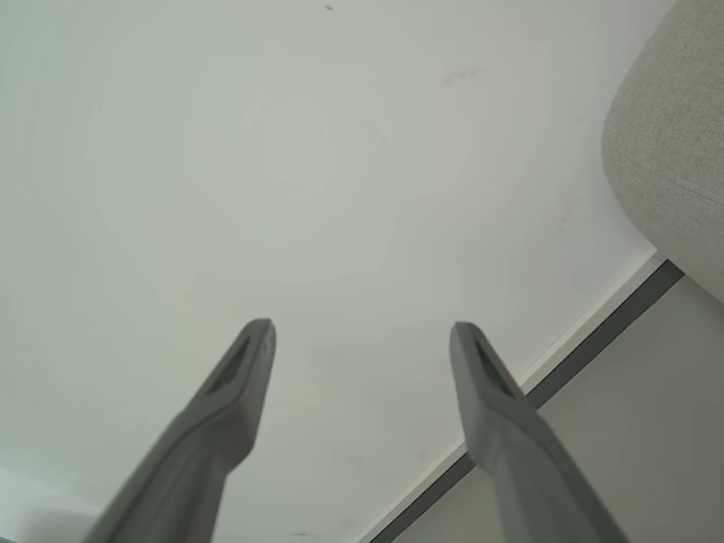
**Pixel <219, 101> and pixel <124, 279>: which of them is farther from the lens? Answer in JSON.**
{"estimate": "pixel <124, 279>"}

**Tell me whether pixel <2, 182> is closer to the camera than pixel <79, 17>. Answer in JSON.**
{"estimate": false}

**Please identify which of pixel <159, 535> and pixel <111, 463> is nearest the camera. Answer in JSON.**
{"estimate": "pixel <159, 535>"}

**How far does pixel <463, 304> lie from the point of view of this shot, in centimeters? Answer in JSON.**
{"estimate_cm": 67.9}

